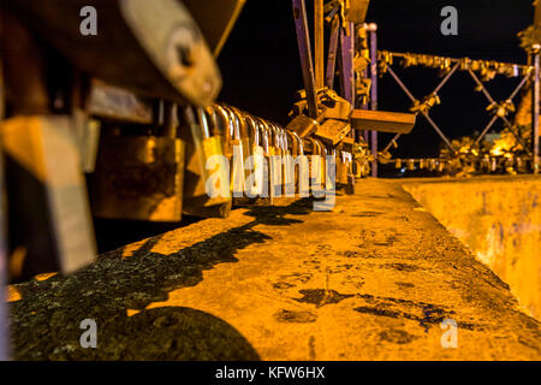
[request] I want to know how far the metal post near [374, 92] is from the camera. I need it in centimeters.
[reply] 264.4 centimeters
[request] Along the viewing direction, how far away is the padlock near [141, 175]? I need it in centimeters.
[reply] 21.5 centimeters
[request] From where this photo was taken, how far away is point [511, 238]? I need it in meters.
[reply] 1.871 meters
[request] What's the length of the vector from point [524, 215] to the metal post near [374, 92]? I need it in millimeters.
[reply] 1238 millimeters
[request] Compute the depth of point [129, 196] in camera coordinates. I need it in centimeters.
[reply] 21.6 centimeters
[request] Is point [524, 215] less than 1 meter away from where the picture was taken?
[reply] no
